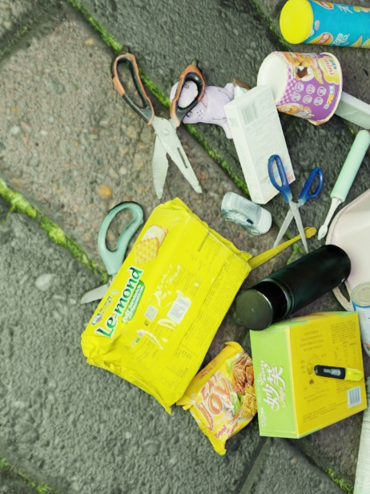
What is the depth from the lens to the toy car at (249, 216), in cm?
108.6
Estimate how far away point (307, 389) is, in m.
1.05
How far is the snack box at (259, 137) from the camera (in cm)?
109.2
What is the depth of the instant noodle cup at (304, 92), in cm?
112.9
